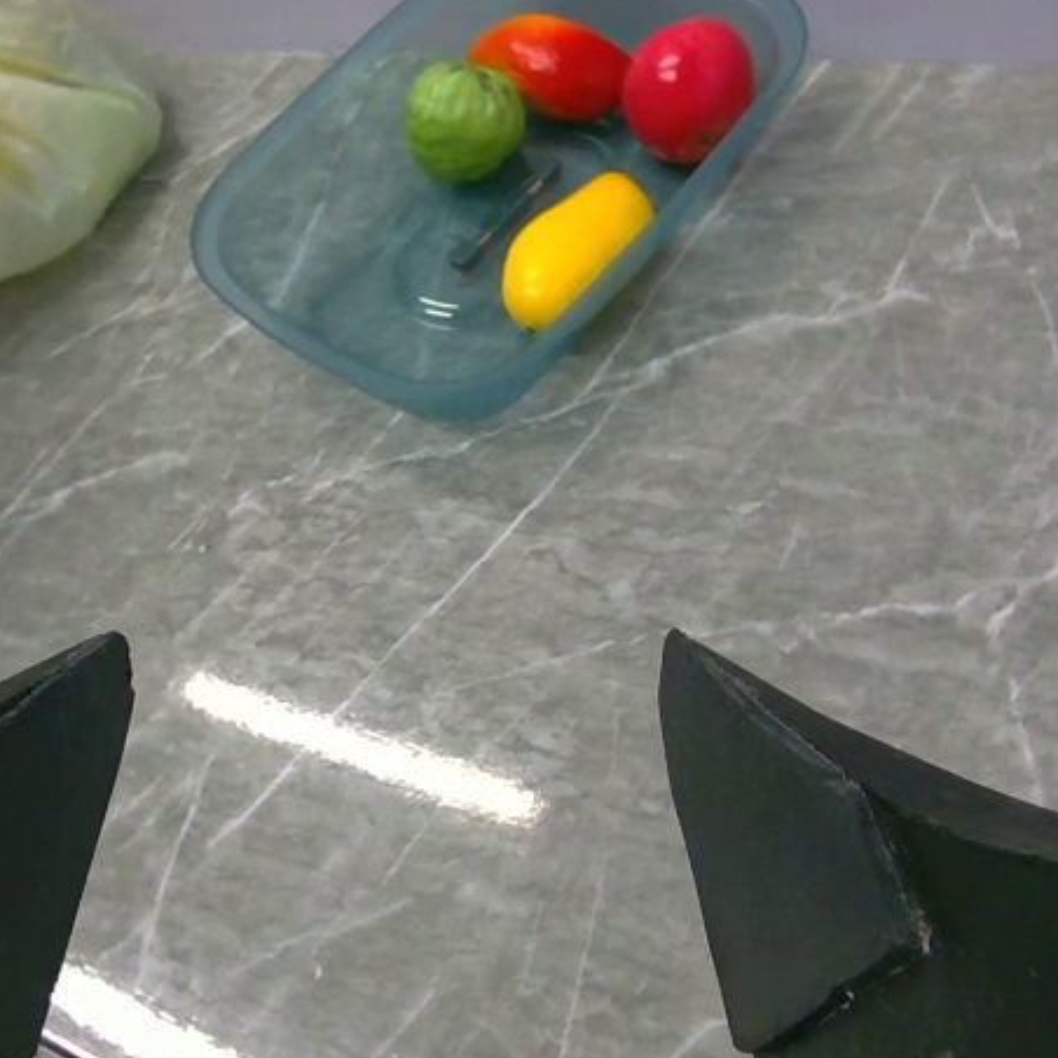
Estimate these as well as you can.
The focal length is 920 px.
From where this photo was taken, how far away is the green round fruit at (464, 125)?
roughly 56.3 centimeters

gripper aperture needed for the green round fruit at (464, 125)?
roughly 7.4 centimeters

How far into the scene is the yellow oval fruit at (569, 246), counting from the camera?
roughly 51.0 centimeters

